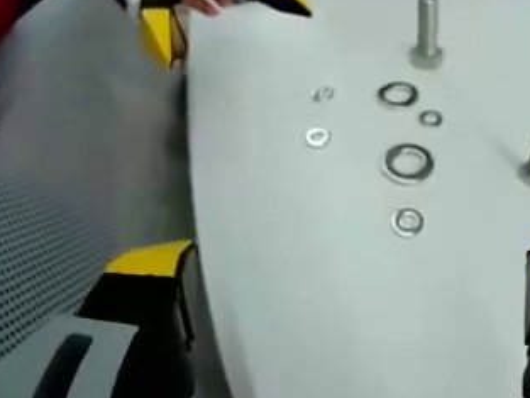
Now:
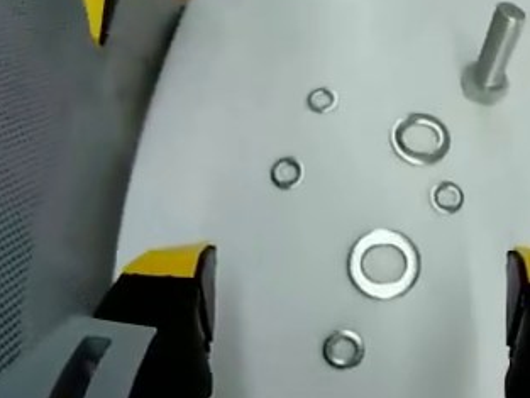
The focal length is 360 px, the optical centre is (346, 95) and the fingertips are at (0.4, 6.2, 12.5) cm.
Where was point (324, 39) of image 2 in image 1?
[309, 62]
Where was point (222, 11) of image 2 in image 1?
[222, 67]
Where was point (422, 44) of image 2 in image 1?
[377, 48]
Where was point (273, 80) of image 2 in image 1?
[281, 95]
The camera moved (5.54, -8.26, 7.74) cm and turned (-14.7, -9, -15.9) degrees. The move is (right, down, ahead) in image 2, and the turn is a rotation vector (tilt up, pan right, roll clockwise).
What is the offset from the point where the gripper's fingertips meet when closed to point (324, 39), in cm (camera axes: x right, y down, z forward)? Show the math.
Same point in image 1: (309, 62)
Lens distortion: small
Without the rotation = (309, 62) rotated by (14.7, 9, 15.9) degrees = (389, -36)
Parallax in y = -36 - 39 = -75 px
Pixels from centre = -36 - 95 = -131 px
Depth = (focal length × move down - pixels from centre × move ahead) / parallax = (360 × (-8.26) - (-131) × 7.74) / (-75) = (-2973.6 - (-1013.94)) / (-75) = -1959.66 / (-75) = 26.1 cm
Right of the camera = (x - centre x) × depth / focal length = (324 - 346) × 26.1 / 360 = -1.6 cm
Down from the camera = (y - centre y) × depth / focal length = (39 - 95) × 26.1 / 360 = -4.1 cm
From the fingertips = (right, down, depth) - fingertips = (-1.6, -4.1, 26.1) - (0.4, 6.2, 12.5) = (-2.0, -10.3, 13.6) cm
Would closing now pinch that exact spot? no
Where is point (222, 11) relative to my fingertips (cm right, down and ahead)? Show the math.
Same point in image 1: (222, 67)
Lens distortion: small
Without the rotation = (222, 67) rotated by (14.7, 9, 15.9) degrees = (302, -53)
Parallax in x = 302 - 222 = 80 px
Pixels from centre = 302 - 346 = -44 px
Depth = (focal length × move right - pixels from centre × move ahead) / parallax = (360 × 5.54 - (-44) × 7.74) / 80 = (1994.4 - (-340.56)) / 80 = 2334.96 / 80 = 29.2 cm
Right of the camera ≈ -10.7 cm
Down from the camera ≈ -7.3 cm
From the fingertips = (right, down, depth) - fingertips = (-10.7, -7.3, 29.2) - (0.4, 6.2, 12.5) = (-11.1, -13.5, 16.7) cm
Would closing now pinch that exact spot? no
